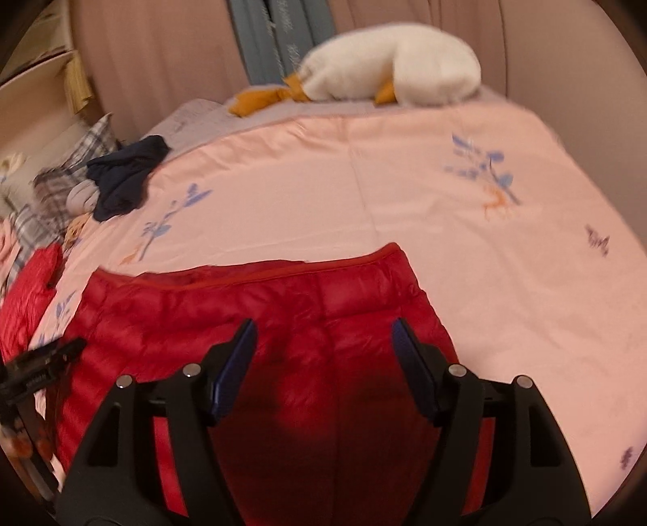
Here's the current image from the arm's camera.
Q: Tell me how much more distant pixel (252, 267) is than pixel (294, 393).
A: Depth difference is 3.0 in.
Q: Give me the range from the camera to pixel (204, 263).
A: It's about 12.0 in away.
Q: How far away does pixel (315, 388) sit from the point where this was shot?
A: 4.4 in, roughly.
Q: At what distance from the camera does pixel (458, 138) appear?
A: It's roughly 16.2 in from the lens.
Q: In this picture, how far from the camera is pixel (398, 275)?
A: The camera is 6.5 in from pixel (398, 275).
